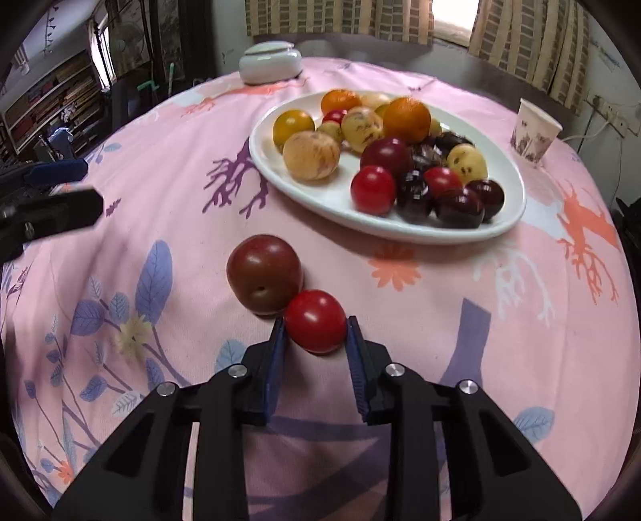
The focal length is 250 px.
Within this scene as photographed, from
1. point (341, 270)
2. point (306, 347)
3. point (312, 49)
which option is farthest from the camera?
point (312, 49)

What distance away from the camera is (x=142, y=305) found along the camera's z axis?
0.439 feet

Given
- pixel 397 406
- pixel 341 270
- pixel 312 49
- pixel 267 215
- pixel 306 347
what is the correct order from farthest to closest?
pixel 312 49, pixel 267 215, pixel 341 270, pixel 306 347, pixel 397 406

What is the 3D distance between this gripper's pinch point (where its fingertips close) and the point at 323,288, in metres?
0.024

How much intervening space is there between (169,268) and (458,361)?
192mm

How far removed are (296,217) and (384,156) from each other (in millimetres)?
75

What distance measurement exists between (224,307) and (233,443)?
94 millimetres

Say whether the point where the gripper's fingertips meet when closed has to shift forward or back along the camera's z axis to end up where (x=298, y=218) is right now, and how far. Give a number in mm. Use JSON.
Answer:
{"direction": "forward", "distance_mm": 36}

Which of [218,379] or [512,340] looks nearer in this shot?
[218,379]

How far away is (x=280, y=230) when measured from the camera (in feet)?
0.527

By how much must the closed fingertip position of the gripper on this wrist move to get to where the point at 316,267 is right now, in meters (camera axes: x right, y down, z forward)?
(-0.002, -0.033, 0.017)

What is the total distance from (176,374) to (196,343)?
0.073 ft

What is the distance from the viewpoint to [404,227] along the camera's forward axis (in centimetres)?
11.9

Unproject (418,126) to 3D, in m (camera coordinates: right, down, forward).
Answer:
(0.083, -0.110, 0.168)

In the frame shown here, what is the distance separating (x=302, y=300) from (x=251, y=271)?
0.091 feet

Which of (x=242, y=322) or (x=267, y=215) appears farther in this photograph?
(x=267, y=215)

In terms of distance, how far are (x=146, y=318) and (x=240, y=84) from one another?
52.0cm

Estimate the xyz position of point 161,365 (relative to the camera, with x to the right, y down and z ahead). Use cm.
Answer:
(-8.9, 6.0, 11.1)

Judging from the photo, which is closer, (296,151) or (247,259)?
(247,259)

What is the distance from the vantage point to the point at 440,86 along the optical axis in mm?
385

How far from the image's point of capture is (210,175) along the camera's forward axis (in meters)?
0.211

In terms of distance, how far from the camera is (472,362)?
10.9 cm

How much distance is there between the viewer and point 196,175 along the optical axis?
8.39 inches

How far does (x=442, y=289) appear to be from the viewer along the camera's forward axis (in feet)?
0.447

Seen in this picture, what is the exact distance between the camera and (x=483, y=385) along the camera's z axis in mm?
101

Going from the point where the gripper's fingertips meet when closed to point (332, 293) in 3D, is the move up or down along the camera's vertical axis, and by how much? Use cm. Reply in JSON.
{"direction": "up", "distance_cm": 1.8}

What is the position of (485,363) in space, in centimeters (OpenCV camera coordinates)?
(9.6, 5.8, 10.8)
